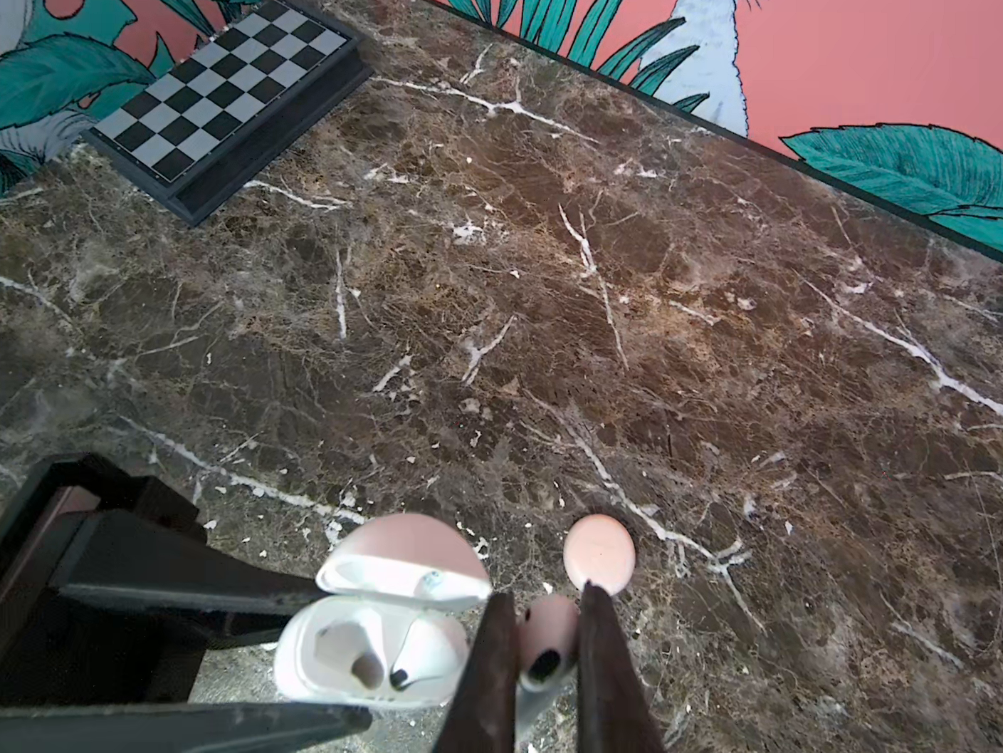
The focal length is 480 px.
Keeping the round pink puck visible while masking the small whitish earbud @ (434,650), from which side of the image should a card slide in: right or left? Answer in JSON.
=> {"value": "left"}
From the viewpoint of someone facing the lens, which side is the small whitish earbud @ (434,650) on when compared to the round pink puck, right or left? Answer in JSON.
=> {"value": "right"}
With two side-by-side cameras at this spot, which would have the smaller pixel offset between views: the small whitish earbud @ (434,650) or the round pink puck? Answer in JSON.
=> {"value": "the round pink puck"}
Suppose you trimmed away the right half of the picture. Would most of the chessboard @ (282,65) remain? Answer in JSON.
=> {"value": "yes"}
